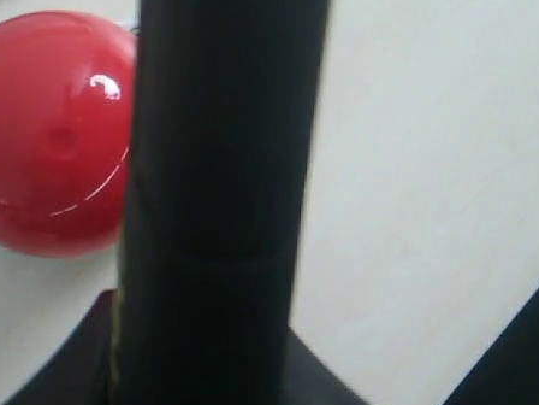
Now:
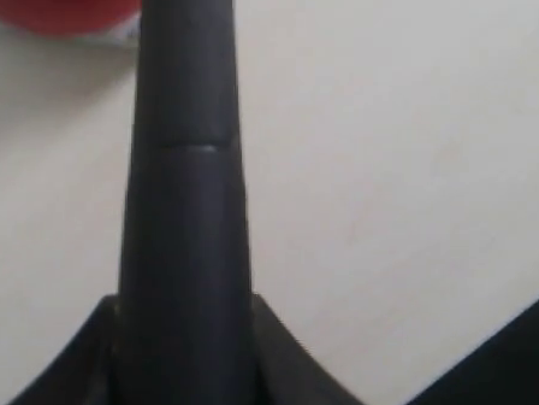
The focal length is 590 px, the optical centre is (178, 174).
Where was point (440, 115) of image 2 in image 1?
[356, 261]
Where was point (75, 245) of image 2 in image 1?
out of view
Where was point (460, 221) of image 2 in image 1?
[384, 345]
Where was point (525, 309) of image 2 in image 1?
[445, 404]
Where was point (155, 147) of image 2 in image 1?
moved
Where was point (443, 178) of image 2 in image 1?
[365, 314]
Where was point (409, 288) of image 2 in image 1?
out of view
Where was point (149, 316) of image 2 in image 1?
on the gripper
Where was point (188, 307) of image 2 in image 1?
on the gripper
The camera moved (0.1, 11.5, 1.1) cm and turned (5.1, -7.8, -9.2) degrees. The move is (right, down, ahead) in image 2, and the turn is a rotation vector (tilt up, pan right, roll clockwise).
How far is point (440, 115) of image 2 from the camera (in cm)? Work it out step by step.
Same point in image 1: (356, 261)
Lens distortion: small
Without the rotation = (356, 261) rotated by (-5.1, 7.8, 9.2) degrees = (430, 358)
Disparity in y = 358 − 115 = 243 px
Pixels from centre = 358 − 174 = 184 px
Depth = (focal length × move down − pixels from centre × move ahead) ÷ disparity = (590 × 11.5 − 184 × 1.1) ÷ 243 = (6785 − 202.4) ÷ 243 = 6582.6 ÷ 243 = 27.1 cm
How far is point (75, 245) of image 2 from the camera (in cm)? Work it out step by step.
Same point in image 1: out of view, so can't triangulate
Estimated depth ≈ 27.2 cm
